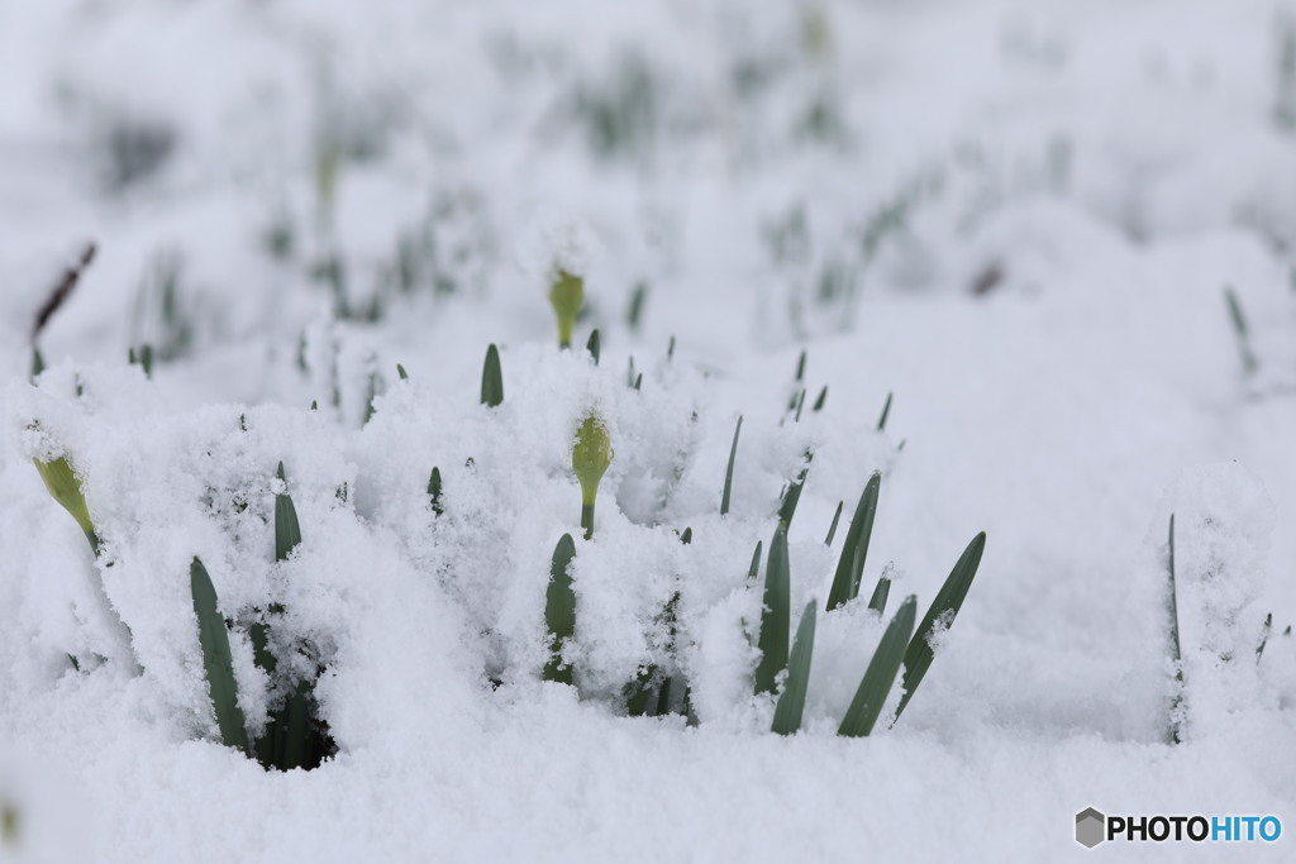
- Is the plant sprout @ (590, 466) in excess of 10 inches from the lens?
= Yes
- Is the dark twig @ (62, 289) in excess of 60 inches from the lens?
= No
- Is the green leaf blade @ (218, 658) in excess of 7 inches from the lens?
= Yes
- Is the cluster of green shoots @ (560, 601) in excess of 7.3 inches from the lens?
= Yes
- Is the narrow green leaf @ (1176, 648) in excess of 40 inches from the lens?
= No
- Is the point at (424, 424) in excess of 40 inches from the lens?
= No
